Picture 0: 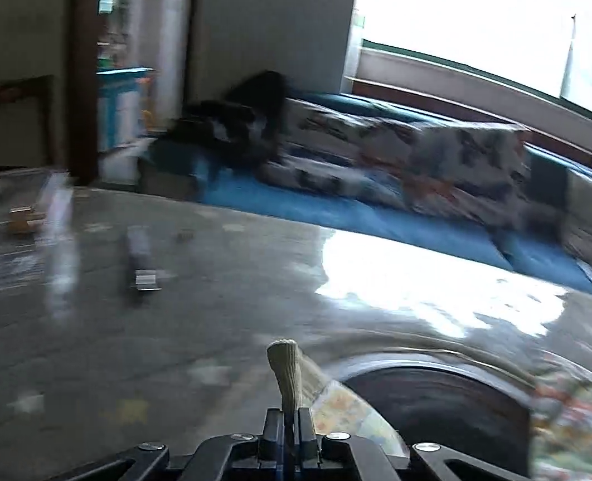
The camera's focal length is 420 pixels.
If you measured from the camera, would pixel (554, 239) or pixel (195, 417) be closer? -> Pixel (195, 417), I think.
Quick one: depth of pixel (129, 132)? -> Around 3.31 m.
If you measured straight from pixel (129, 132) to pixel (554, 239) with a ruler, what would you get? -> ~3.22 m
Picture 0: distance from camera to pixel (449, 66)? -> Somewhere near 2.38 m.
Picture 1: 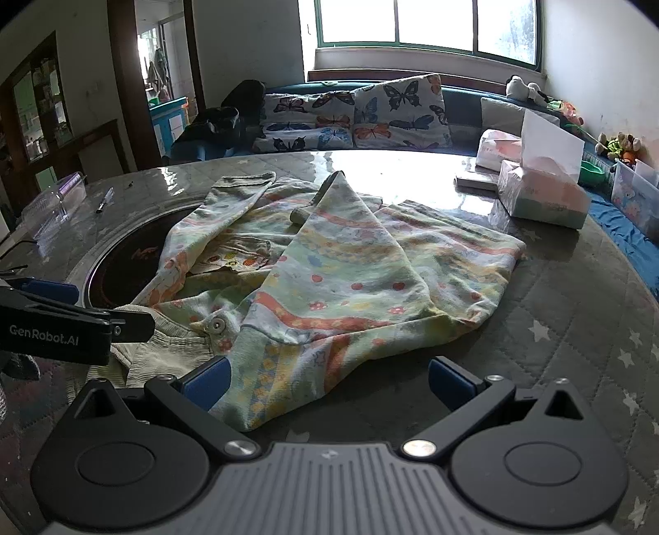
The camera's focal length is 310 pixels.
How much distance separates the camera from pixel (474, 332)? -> That's 0.21 m.
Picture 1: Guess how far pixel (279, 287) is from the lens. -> 0.22 m or so.
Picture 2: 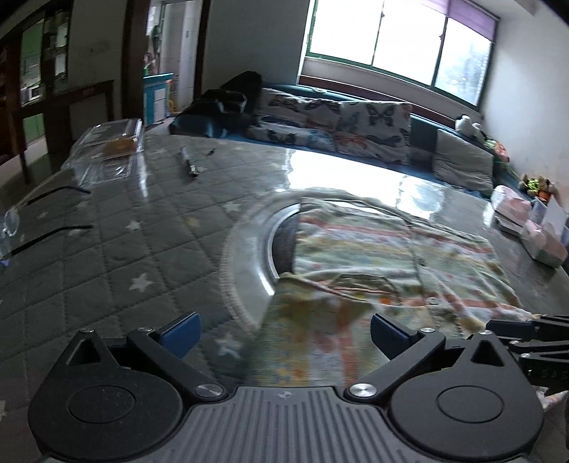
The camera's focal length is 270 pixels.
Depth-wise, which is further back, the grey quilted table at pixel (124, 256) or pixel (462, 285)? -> The farther one is pixel (462, 285).
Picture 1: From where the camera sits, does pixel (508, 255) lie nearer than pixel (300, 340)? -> No
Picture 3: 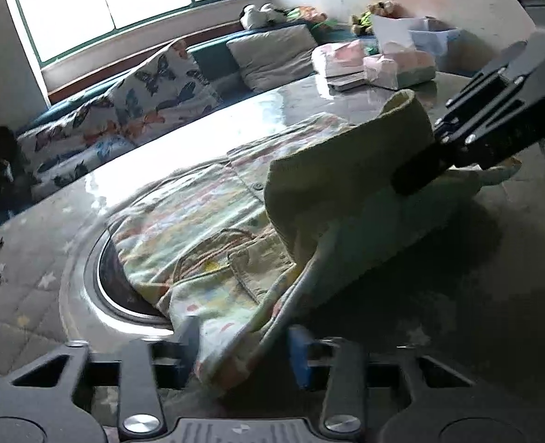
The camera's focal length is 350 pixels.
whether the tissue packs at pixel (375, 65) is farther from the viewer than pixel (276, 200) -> Yes
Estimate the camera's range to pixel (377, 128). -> Roughly 0.18 m.
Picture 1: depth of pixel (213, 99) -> Somewhere near 1.82 m.
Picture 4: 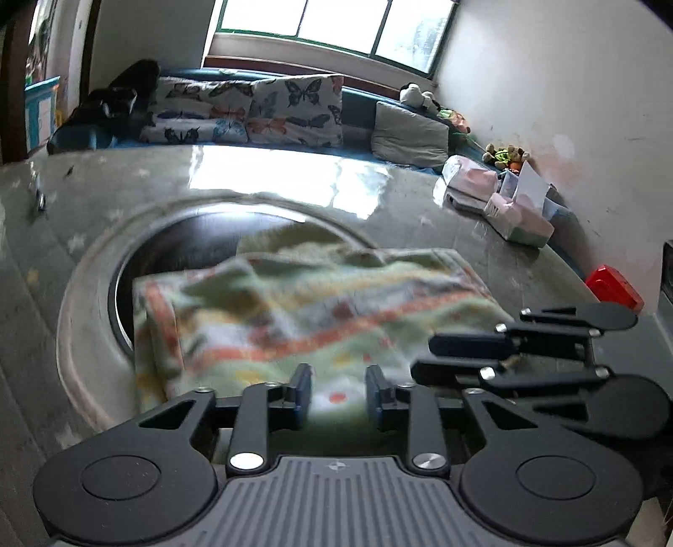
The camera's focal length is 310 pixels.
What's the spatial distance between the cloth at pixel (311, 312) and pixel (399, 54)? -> Looks like 3.07 m.
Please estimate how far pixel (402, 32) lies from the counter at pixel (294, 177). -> It's about 2.85 m.
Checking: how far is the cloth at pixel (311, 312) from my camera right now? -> About 0.21 m from the camera.
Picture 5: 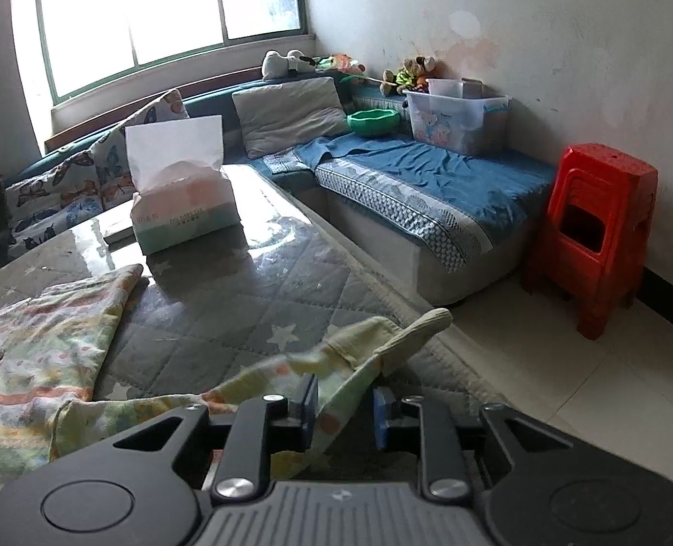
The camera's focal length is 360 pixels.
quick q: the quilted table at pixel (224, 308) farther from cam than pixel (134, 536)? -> Yes
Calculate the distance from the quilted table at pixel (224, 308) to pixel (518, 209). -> About 1.01 m.
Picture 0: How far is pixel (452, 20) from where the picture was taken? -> 2.28 m or so.
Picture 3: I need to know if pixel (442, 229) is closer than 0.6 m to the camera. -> Yes
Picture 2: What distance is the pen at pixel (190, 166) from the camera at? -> 0.41 m, roughly.
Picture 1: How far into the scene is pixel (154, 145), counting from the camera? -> Maybe 2.29 m.
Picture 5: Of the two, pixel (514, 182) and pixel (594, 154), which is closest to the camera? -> That would be pixel (594, 154).
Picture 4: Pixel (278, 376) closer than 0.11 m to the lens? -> No
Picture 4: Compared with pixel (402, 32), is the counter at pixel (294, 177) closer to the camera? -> Yes
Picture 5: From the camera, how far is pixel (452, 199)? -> About 1.05 m from the camera.
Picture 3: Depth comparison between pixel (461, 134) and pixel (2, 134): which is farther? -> The farther one is pixel (2, 134).
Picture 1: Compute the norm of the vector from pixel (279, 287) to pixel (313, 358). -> About 0.06 m.
